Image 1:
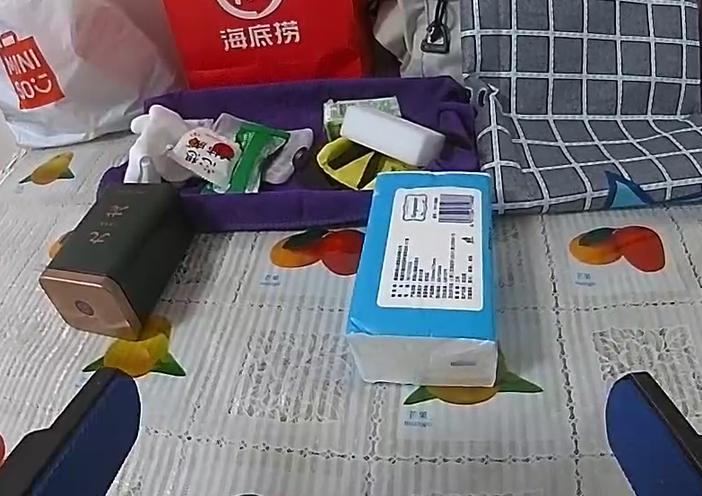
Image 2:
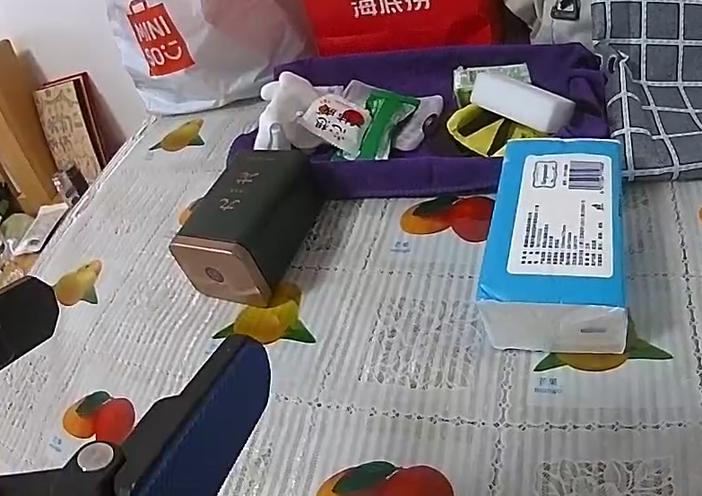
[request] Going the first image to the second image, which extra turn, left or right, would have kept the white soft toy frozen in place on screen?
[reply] right
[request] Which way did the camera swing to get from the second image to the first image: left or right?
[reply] right
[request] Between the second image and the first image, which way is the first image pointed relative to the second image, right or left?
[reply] right
